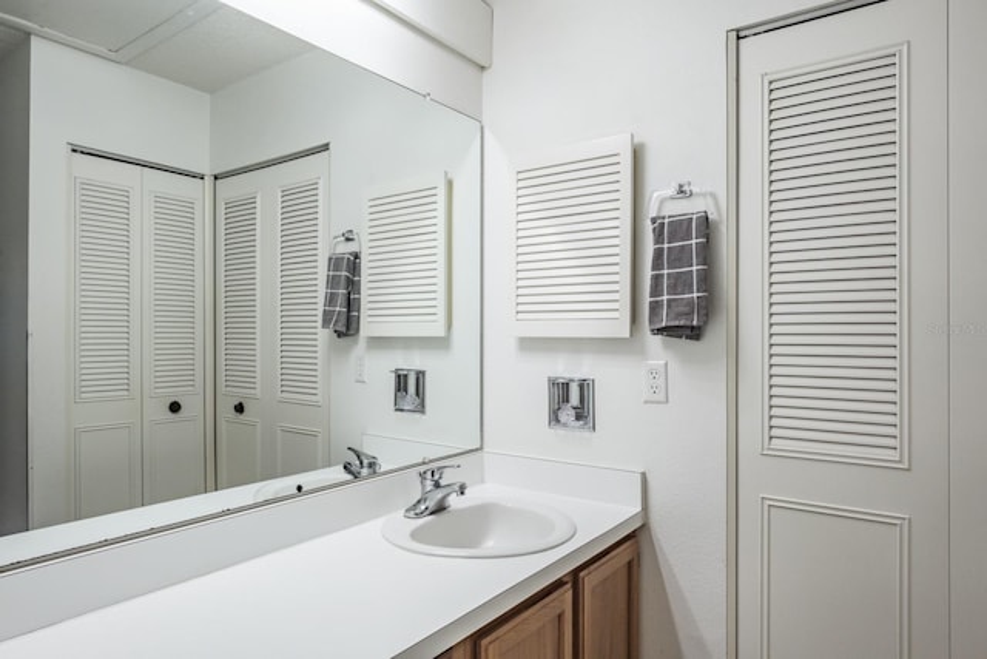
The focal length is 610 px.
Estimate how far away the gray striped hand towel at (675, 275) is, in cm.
160.4
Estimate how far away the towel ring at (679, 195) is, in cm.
165.9
